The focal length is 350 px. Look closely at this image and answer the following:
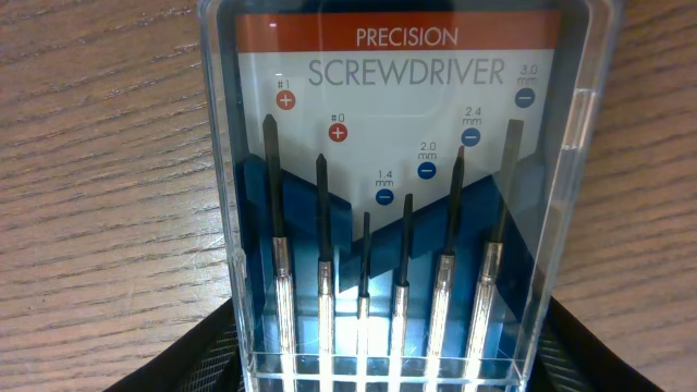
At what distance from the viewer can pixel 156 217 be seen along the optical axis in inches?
3.70

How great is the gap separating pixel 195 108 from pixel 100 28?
2.6 cm

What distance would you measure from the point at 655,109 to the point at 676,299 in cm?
5.6

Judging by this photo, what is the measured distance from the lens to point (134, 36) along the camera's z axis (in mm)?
79

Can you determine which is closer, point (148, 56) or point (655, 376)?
point (148, 56)

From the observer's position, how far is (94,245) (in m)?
0.10

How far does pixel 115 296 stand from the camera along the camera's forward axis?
10.4cm

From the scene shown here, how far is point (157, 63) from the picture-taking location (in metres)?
0.08

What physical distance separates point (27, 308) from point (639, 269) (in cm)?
17.6

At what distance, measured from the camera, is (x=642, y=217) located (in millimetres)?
88

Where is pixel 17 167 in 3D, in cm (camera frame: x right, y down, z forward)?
(-8.5, -0.7, 9.1)

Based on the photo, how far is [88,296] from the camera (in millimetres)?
104

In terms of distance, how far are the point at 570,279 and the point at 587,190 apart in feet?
0.09

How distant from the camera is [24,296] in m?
0.10

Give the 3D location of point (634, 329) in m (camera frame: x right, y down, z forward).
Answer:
(0.083, 0.039, 0.100)

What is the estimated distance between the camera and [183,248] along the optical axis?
0.10 m

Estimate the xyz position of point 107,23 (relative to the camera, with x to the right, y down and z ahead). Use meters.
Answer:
(-0.053, -0.038, 0.078)

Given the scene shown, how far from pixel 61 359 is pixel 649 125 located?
179mm

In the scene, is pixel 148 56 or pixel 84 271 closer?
pixel 148 56

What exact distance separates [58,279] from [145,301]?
2.6 centimetres
